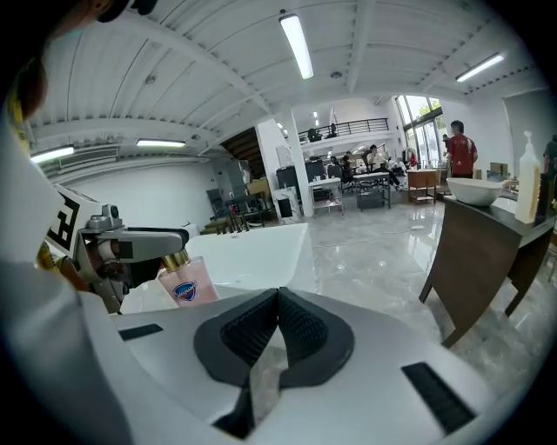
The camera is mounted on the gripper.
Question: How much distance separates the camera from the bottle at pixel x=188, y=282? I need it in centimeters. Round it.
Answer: ~14cm.

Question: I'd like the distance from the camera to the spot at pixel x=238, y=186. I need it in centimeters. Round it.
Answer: ~378cm.

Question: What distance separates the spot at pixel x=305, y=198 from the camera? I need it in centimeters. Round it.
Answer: ~307cm.

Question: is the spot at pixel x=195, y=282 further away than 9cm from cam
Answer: Yes.

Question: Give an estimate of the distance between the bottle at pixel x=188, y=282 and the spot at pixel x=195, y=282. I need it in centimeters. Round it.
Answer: ~1cm.

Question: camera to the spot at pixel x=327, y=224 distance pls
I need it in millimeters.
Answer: ~2365mm.

